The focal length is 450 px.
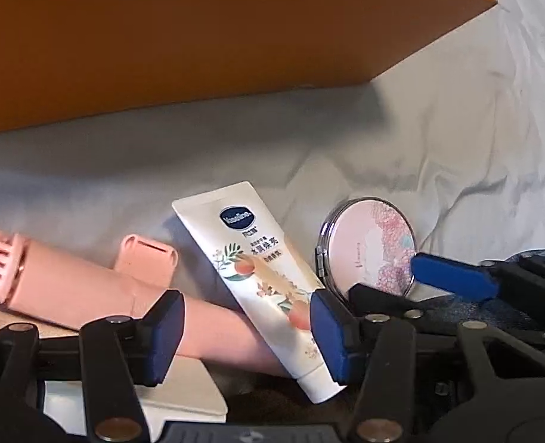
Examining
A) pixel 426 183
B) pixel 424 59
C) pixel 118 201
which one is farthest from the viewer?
pixel 424 59

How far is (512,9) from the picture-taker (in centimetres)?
52.2

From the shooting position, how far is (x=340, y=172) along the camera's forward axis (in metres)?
0.269

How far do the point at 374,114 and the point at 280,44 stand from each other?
131 millimetres

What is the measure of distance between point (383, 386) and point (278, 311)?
120 millimetres

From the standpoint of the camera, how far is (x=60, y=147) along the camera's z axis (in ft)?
0.598

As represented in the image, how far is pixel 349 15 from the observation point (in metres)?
0.176

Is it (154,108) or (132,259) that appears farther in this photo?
(154,108)

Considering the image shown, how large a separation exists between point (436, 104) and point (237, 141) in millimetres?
200

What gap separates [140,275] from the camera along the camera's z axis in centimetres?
18.6

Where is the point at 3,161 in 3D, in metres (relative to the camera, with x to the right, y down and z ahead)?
(-0.119, -0.025, 0.167)

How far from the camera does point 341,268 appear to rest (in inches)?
9.84

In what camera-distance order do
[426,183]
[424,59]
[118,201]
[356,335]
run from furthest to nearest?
[424,59], [426,183], [118,201], [356,335]

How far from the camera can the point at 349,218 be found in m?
0.259

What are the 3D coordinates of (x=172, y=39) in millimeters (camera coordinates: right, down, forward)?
(-37, -67, 148)

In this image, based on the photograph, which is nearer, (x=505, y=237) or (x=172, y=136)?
(x=172, y=136)

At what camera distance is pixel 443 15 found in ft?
0.664

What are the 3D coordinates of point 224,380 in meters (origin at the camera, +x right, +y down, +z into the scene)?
(-0.023, 0.077, 0.203)

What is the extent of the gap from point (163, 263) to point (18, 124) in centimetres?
9.1

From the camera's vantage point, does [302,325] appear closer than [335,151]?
Yes

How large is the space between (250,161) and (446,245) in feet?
0.558

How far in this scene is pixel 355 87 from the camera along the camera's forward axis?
0.958ft

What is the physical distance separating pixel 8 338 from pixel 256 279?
0.123 m
